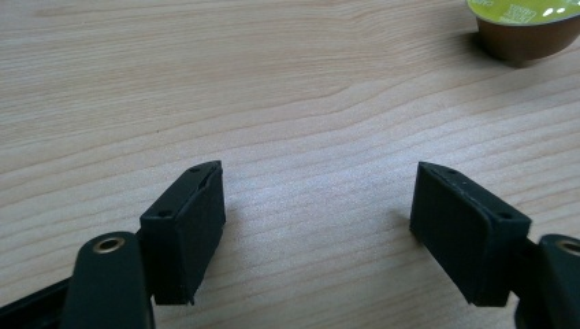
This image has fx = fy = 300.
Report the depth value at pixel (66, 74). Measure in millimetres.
Roughly 144 mm.
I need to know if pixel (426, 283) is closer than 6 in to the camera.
Yes.
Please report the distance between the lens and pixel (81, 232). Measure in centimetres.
It's 10.6 cm away.
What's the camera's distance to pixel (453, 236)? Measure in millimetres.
Around 70 mm.
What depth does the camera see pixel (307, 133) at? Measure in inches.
Roughly 5.0 in from the viewpoint.
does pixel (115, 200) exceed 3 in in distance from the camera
Yes.
